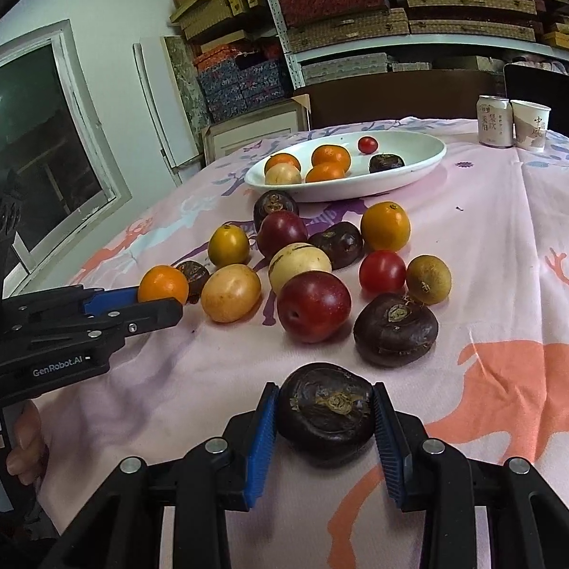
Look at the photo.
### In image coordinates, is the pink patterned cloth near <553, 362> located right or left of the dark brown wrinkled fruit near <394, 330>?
right

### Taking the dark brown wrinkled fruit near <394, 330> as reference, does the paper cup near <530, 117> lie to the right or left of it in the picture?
right

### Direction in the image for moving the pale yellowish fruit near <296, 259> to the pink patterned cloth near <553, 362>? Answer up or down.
down

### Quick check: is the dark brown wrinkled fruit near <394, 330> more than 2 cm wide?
Yes.

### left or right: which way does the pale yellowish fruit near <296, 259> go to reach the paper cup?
right

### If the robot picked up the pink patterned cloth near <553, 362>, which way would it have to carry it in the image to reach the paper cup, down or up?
up

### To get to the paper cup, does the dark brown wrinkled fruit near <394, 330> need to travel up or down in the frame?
up

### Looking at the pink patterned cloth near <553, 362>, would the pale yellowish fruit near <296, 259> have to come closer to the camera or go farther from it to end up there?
closer

